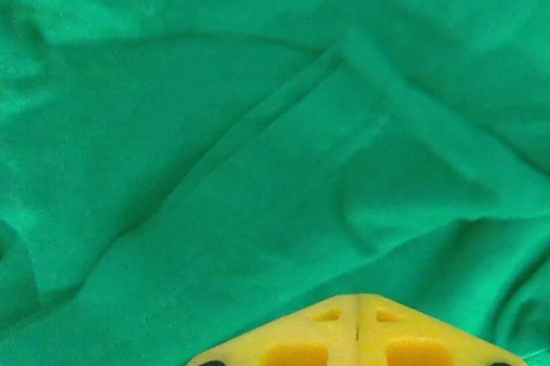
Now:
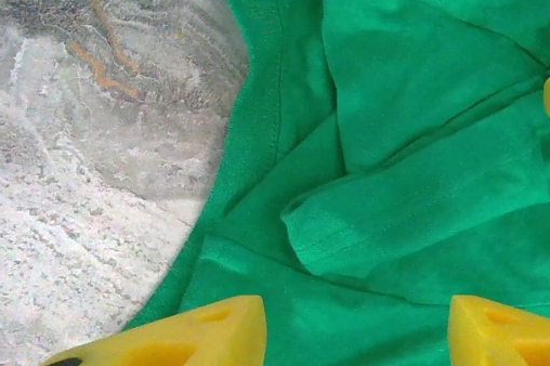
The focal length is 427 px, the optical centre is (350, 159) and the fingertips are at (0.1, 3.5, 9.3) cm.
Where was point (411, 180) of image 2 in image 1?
[101, 311]
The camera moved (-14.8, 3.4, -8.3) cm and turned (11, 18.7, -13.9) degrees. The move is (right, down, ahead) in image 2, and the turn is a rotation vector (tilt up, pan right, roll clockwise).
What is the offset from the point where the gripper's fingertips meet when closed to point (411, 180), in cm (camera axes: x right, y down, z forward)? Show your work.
Match in image 1: (101, 311)
Lens distortion: small
With the camera's turn undone = (101, 311) rotated by (-11, -18.7, 13.9) degrees = (-245, 367)
Disparity in x = -245 - 411 = -656 px
Pixels from centre = -245 - 350 = -595 px
Depth = (focal length · move right - pixels from centre · move ahead) / disparity = (427 · (-14.8) - (-595) · (-8.3)) / (-656) = (-6319.6 - 4938.5) / (-656) = -11258.1 / (-656) = 17.2 cm
Right of the camera = (x - centre x) · depth / focal length = (411 - 350) · 17.2 / 427 = 2.5 cm
Down from the camera = (y - centre y) · depth / focal length = (180 - 159) · 17.2 / 427 = 0.8 cm
From the fingertips = (right, down, depth) - fingertips = (2.5, 0.8, 17.2) - (0.1, 3.5, 9.3) = (2.4, -2.7, 7.9) cm
Would closing now pinch that exact spot? no
